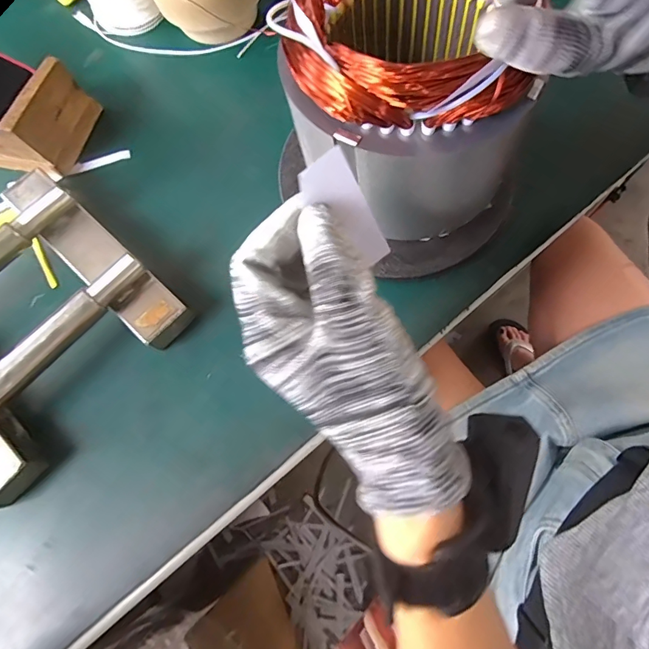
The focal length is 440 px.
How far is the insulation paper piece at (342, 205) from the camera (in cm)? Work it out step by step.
Edges: (318, 158), (372, 266)
Real size ≈ 5.8 cm
Size in the image = √((372 − 318)² + (266 − 158)²) = 121 px
Distance = focal length × real size ÷ size in the image = 440 × 5.8 ÷ 121 = 21.1 cm
